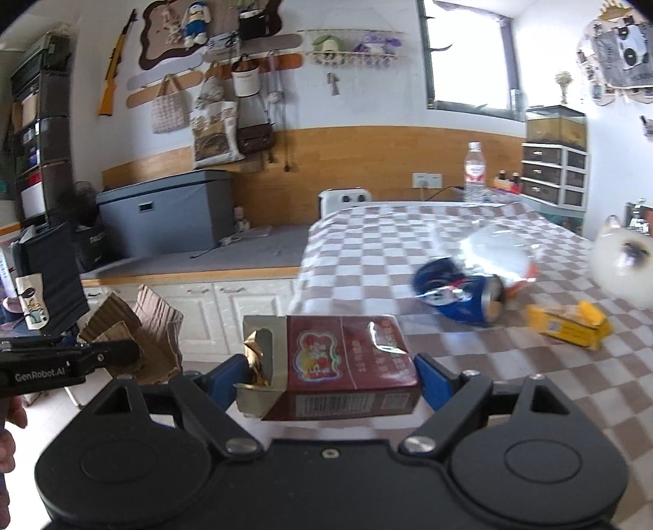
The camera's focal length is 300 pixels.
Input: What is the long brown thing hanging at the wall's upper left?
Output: It looks like a rifle, possibly a toy.
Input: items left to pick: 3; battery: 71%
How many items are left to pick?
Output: There are 3 items left to pick.
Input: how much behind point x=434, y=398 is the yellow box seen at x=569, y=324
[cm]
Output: Roughly 11.8 cm
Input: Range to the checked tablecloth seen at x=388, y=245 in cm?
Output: Roughly 56.3 cm
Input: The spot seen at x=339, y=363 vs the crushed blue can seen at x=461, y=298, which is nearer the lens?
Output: The spot seen at x=339, y=363
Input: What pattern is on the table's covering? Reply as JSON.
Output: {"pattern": "checked"}
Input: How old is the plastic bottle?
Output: Can't tell from a photo.
